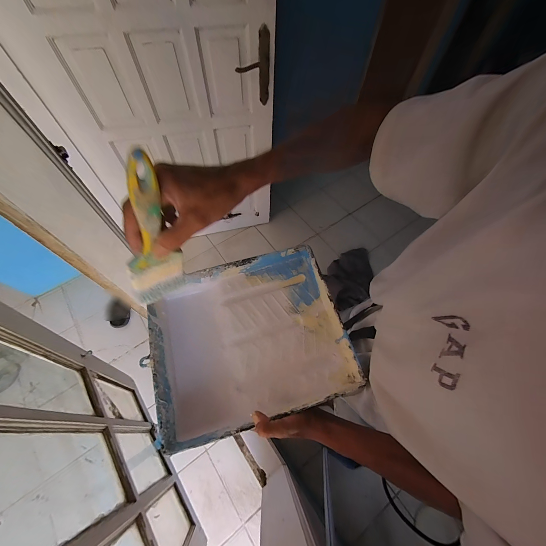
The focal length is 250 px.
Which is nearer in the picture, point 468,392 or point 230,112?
point 468,392

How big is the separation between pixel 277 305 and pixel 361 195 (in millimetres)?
1554

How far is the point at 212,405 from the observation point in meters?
0.444

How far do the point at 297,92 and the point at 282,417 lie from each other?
4.016 ft

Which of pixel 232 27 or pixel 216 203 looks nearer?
pixel 216 203

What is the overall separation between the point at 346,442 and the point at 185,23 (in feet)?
4.162

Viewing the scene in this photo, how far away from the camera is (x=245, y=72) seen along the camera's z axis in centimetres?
95.1

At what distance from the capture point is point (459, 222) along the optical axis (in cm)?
24.4

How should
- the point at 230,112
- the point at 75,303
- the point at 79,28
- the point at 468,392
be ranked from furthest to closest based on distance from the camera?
the point at 75,303, the point at 230,112, the point at 79,28, the point at 468,392

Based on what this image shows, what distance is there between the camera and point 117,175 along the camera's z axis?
124.5 cm

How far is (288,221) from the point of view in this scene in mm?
1911

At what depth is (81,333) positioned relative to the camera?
1496 millimetres

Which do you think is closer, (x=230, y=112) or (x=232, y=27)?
(x=232, y=27)

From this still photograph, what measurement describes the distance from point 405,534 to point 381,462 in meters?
1.178

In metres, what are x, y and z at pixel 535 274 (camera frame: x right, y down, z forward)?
(0.184, 0.001, 0.174)

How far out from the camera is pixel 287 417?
392 mm

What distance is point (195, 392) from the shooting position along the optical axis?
45.2cm

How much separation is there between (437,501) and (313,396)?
202 millimetres

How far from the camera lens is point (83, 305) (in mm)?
1571

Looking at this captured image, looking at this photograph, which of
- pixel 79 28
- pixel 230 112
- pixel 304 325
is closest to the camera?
pixel 304 325

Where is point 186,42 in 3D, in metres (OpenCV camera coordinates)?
(-0.310, -0.822, 0.887)

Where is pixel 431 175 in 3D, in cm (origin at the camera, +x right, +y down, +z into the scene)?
(17.2, -10.5, 27.0)

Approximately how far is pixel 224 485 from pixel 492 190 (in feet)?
4.835
